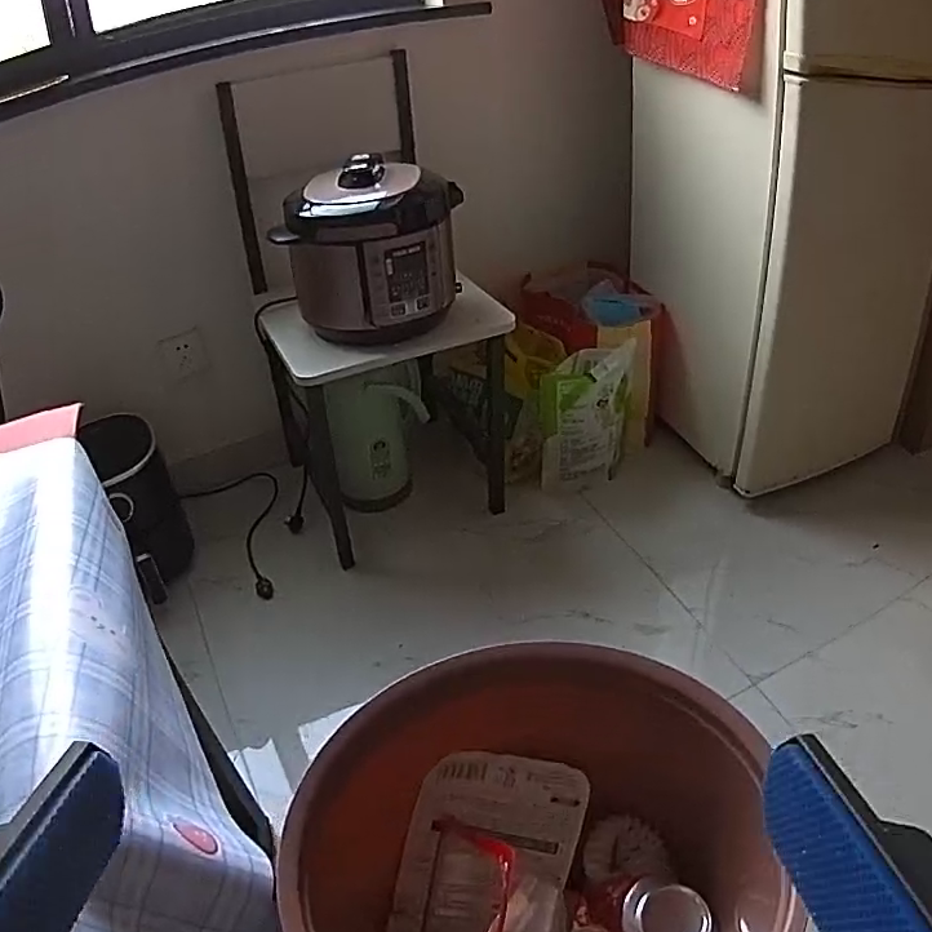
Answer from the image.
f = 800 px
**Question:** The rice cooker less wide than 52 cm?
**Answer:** Yes

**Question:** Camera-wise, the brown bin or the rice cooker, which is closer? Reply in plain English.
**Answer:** The brown bin is nearer.

